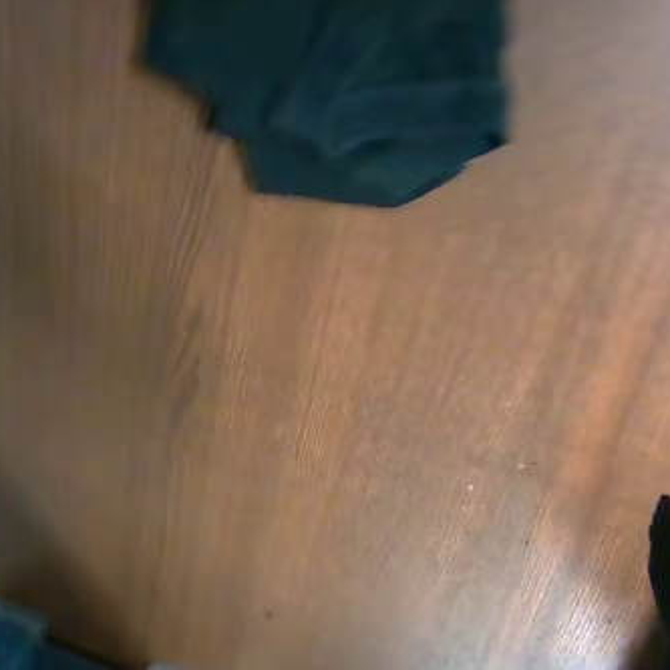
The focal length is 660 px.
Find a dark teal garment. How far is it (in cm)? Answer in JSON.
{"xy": [337, 67], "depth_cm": 29.1}
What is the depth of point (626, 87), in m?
0.29
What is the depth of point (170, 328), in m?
0.41
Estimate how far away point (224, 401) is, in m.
0.42
